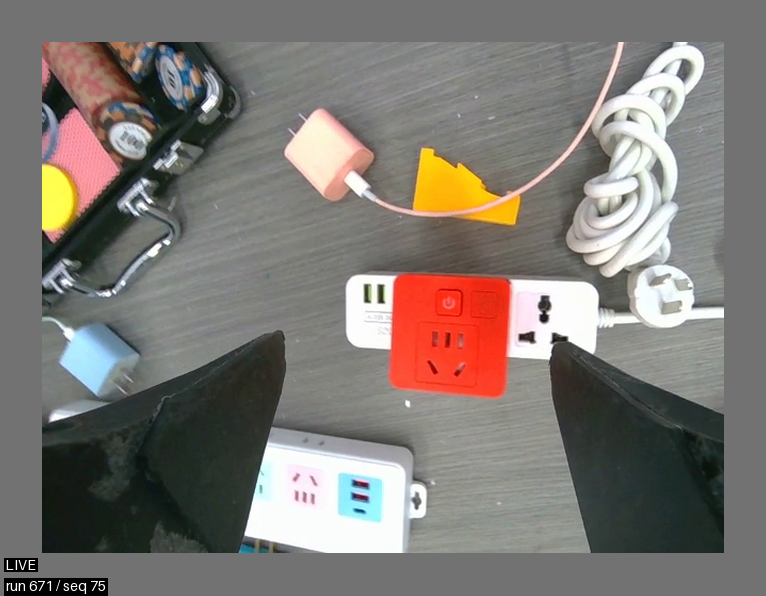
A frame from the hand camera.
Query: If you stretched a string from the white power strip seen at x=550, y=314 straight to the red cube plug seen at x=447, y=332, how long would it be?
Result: 82 millimeters
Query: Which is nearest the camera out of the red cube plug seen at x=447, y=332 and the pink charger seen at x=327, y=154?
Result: the red cube plug
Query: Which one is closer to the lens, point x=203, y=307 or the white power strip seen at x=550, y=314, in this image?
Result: the white power strip seen at x=550, y=314
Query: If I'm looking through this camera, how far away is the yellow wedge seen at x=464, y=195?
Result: 276 millimeters
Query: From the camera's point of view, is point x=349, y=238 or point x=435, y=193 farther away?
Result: point x=349, y=238
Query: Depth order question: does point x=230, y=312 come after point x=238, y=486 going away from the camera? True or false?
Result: true
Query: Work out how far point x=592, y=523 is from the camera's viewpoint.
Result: 107 millimeters
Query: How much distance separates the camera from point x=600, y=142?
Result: 260 millimeters
